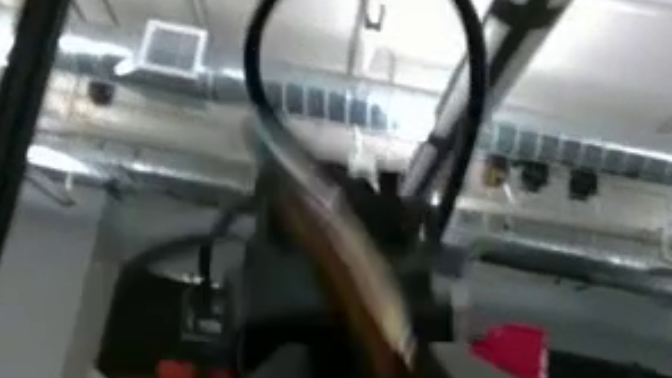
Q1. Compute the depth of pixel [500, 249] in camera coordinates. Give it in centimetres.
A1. 480.4

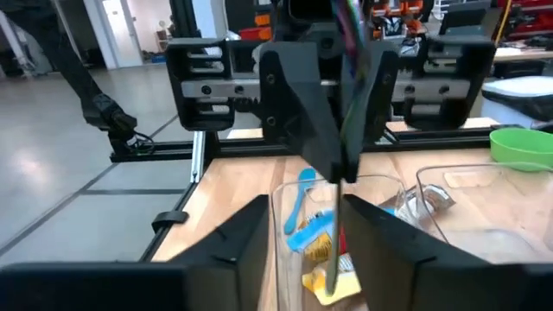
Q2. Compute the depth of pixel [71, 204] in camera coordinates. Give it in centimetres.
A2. 204.5

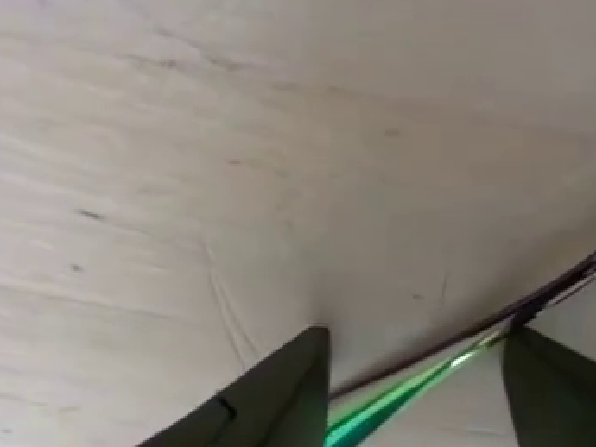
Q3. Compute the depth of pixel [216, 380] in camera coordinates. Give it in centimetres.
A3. 10.6

